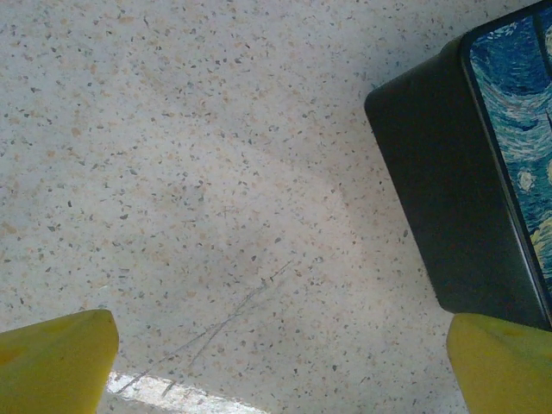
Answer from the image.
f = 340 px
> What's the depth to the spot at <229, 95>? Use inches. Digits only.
8.0
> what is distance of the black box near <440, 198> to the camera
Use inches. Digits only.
7.8
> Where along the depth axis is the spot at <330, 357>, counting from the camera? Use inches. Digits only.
8.9
